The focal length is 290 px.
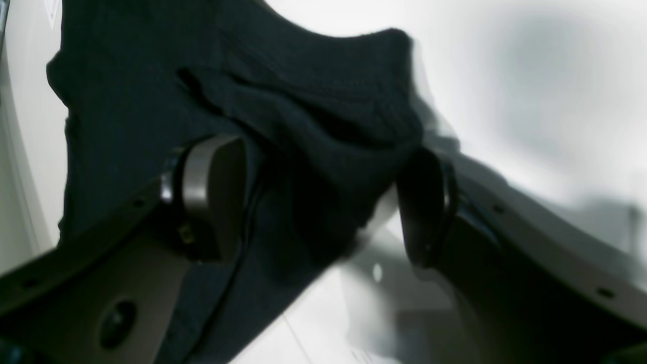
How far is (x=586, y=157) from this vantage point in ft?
0.326

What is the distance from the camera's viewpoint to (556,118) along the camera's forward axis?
103mm

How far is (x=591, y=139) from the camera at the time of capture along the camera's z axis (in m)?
0.098

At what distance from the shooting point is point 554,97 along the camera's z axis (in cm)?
10.3

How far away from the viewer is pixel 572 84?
100mm

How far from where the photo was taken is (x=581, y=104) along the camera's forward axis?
0.099 m

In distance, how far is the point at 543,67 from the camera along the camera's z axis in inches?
4.12

